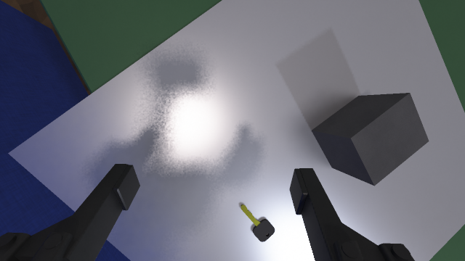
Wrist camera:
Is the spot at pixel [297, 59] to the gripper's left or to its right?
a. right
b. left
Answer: a.
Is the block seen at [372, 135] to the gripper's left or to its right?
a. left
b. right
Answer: b.
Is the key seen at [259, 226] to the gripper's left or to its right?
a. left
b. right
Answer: b.
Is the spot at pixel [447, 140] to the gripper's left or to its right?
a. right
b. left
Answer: a.
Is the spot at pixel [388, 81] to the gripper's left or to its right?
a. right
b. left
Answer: a.
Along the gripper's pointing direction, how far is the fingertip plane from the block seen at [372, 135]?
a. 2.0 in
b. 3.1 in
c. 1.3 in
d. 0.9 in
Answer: b.
